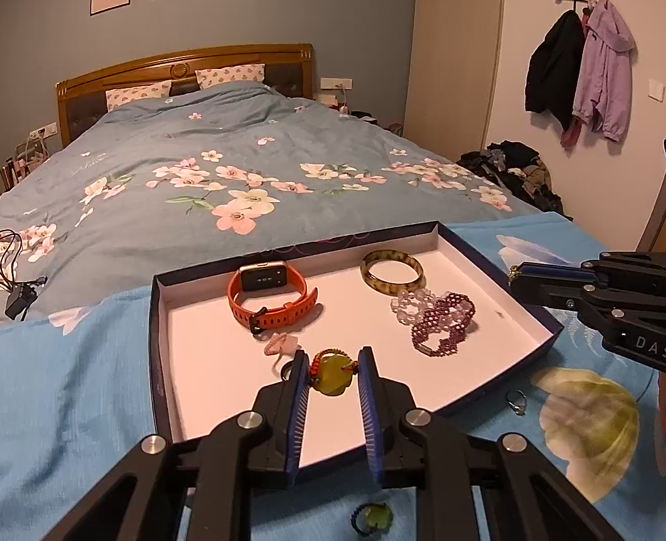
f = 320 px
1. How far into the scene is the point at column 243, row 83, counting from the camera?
Approximately 160.6 centimeters.
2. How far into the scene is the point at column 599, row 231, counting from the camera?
Approximately 118.4 centimeters.
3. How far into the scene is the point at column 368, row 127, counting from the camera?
Approximately 123.1 centimeters.
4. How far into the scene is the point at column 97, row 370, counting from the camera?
Approximately 18.5 centimeters.
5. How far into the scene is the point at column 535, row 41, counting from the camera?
Approximately 114.9 centimeters.
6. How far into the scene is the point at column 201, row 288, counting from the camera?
Approximately 25.9 centimeters.
